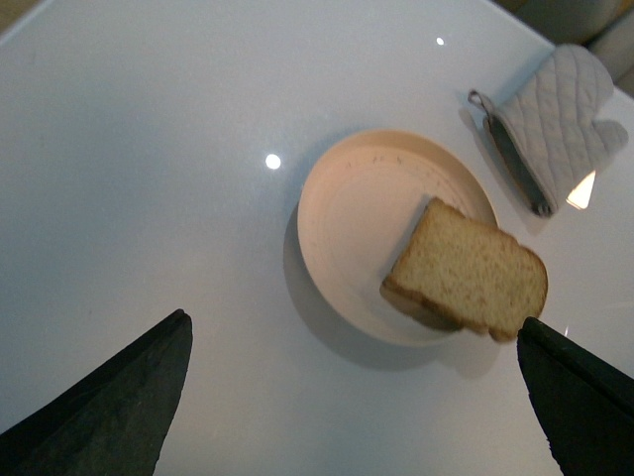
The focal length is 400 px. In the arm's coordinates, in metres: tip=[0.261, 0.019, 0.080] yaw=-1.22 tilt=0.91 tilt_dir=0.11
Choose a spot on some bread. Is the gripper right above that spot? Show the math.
Bread: pixel (469, 271)
Where the gripper would land: (232, 367)
Offset right in the picture: about 0.204 m
Offset up in the picture: about 0.089 m
Picture right, in the arm's axes = (cos(yaw), sin(yaw)) = (cos(-1.22), sin(-1.22)) = (0.344, -0.939)
Picture up, in the arm's axes = (-sin(yaw), cos(yaw)) = (0.939, 0.344)
Move = offset right * picture right + offset up * picture up = 0.204 * (0.344, -0.939) + 0.089 * (0.939, 0.344) = (0.154, -0.161) m
New position = tip + move = (0.261, 0.019) + (0.154, -0.161) = (0.415, -0.142) m
Distance to move = sqrt(0.154^2 + (-0.161)^2) = 0.223 m
Lined up (within 0.02 m)? 0.223 >= 0.02, so no
